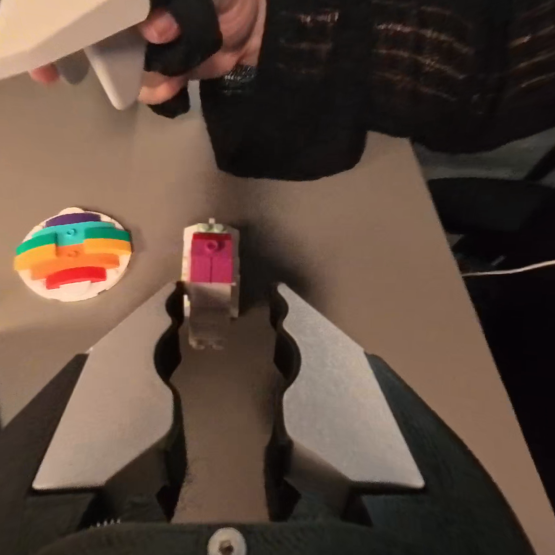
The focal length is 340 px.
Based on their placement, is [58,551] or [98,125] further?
[98,125]

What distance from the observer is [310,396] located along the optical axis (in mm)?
80

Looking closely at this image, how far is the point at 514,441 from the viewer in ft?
0.607

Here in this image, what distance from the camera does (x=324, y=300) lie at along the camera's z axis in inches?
8.28

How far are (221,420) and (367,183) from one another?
0.666 feet

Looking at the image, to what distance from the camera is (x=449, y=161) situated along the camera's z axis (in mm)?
1710

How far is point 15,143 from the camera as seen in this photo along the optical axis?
9.11 inches

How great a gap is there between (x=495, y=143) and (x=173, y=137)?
270mm

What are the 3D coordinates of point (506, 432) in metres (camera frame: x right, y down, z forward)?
(0.119, 0.083, 0.187)

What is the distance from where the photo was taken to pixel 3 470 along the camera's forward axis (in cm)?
5.3

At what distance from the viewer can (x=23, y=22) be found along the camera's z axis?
0.105 m

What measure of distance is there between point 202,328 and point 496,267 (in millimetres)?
242

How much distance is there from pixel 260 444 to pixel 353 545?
11.8cm

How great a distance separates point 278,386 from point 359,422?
0.344 feet

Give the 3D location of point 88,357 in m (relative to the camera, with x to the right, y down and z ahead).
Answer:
(-0.052, 0.022, 0.084)

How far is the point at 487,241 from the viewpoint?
463 millimetres

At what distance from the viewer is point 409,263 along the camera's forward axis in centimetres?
23.9

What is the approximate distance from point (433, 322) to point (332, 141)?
146 mm

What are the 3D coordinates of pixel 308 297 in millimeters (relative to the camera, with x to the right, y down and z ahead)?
(17, 14, 209)
